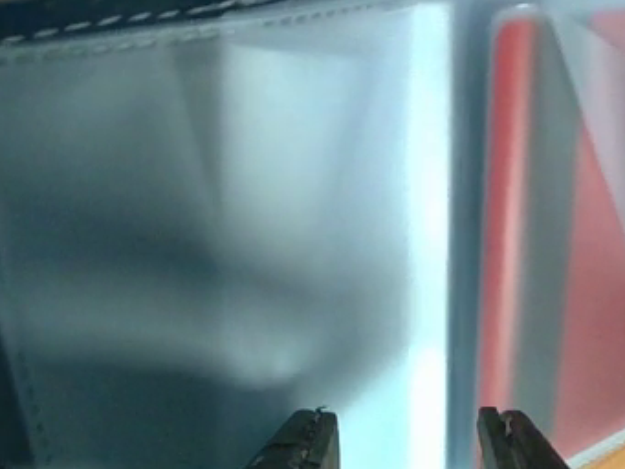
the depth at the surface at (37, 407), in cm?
8 centimetres
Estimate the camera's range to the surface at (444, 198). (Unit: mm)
102 millimetres
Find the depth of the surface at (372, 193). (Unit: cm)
9 centimetres
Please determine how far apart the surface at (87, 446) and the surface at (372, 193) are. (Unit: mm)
45 millimetres
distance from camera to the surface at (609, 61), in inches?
4 inches
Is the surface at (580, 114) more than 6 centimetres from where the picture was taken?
Yes
